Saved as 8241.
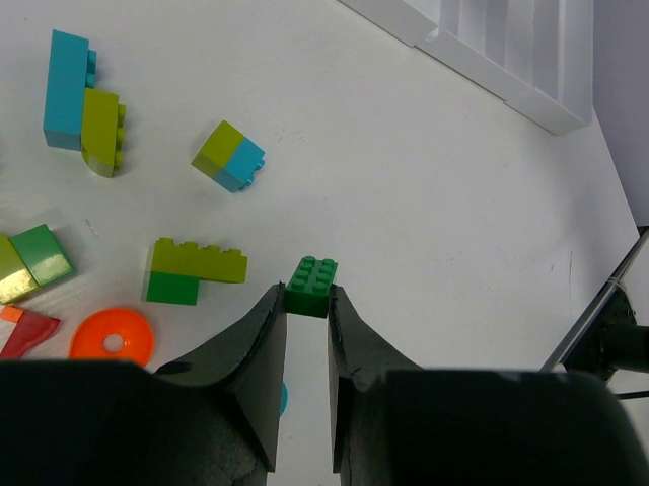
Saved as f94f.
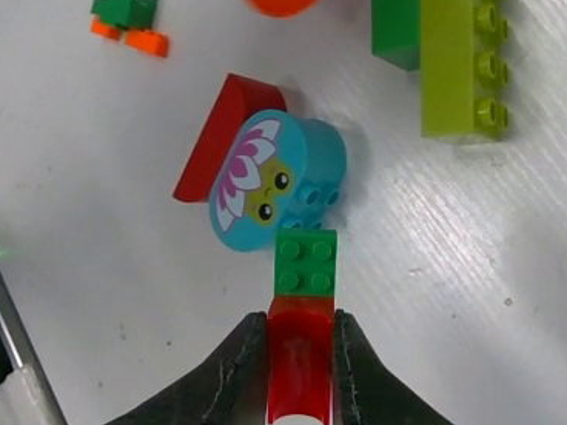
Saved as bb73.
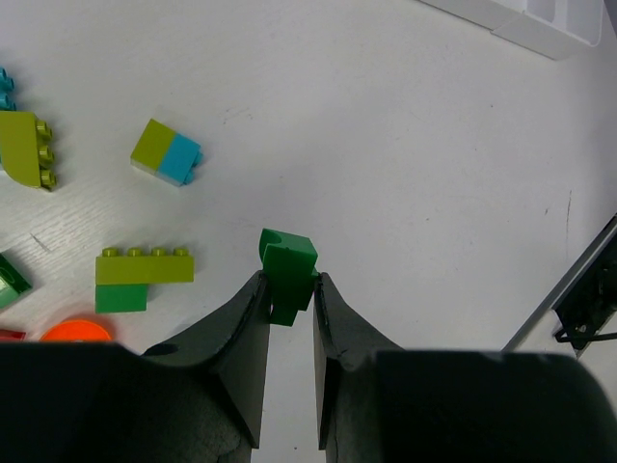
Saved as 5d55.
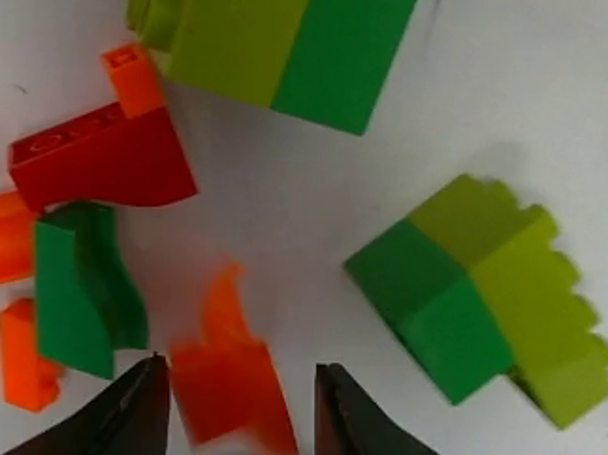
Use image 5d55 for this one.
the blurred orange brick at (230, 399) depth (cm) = 15.6
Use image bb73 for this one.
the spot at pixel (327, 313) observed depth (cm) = 10.0
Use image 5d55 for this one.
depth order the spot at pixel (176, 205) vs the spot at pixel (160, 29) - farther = spot at pixel (176, 205)
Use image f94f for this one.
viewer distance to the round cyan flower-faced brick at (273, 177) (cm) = 25.0
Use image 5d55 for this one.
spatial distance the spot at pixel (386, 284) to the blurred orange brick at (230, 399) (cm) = 4.4
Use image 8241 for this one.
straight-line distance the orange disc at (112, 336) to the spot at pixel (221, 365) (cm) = 21.4
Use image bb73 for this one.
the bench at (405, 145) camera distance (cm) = 38.6
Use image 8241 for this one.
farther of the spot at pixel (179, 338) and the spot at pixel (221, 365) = spot at pixel (179, 338)
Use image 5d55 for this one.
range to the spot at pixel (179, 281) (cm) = 17.2
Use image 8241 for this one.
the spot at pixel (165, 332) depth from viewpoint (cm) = 28.1
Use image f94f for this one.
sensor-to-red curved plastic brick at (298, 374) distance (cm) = 14.6
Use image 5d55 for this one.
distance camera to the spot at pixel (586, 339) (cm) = 18.0
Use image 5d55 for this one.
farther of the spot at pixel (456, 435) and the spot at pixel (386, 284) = spot at pixel (456, 435)
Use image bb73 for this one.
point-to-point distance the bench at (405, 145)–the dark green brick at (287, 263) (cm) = 29.3
